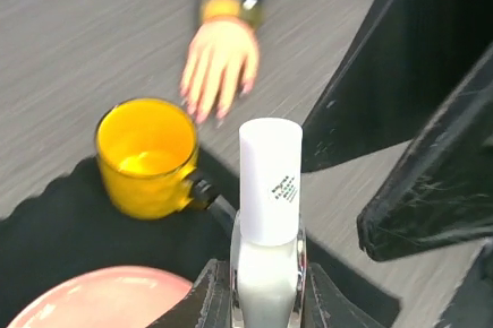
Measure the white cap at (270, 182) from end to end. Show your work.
True size ≈ 3.3 cm
Edges: (270, 118), (270, 244)
Apparent size = 244 - 118 = 126 px
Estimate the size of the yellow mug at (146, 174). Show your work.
True size ≈ 11.3 cm
Edges: (146, 98), (146, 218)
Apparent size = 218 - 98 = 120 px
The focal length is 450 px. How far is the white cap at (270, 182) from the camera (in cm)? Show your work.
Distance = focal length * true size / apparent size = 450 * 3.3 / 126 = 11.8 cm
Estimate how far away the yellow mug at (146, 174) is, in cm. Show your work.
Distance = focal length * true size / apparent size = 450 * 11.3 / 120 = 42.4 cm
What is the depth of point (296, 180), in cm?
11.6
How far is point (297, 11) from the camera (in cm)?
65.6
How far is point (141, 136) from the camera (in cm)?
44.2
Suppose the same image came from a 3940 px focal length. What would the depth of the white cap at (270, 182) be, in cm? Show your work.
Distance = focal length * true size / apparent size = 3940 * 3.3 / 126 = 103.2 cm
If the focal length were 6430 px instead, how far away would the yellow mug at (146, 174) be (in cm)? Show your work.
Distance = focal length * true size / apparent size = 6430 * 11.3 / 120 = 605.5 cm
